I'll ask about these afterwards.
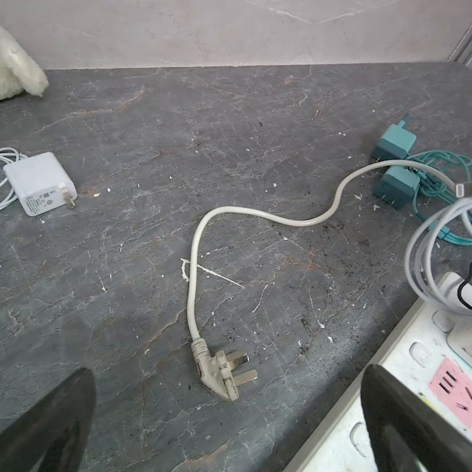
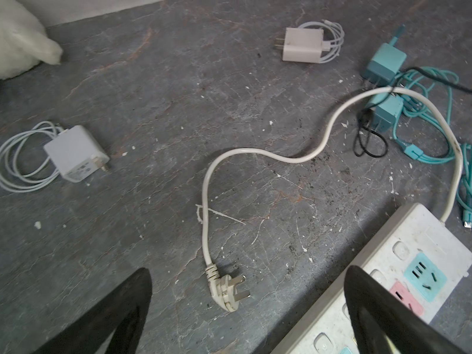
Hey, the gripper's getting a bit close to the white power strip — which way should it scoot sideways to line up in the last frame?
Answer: right
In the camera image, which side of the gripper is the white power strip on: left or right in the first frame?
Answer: right
